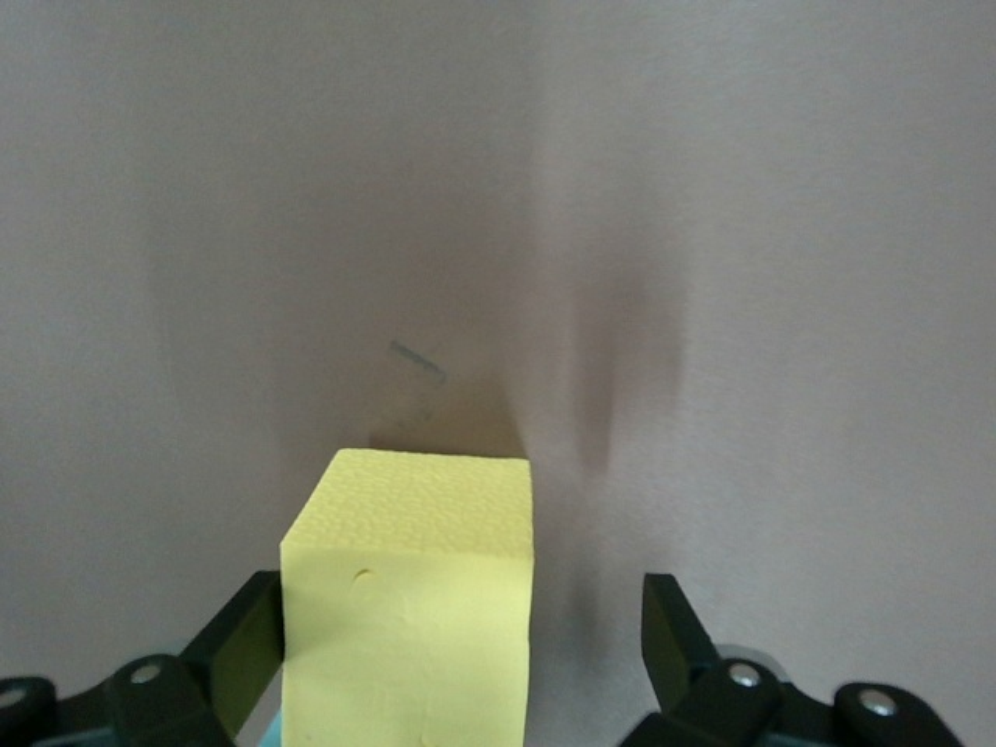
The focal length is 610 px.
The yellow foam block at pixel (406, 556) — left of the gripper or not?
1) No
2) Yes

2

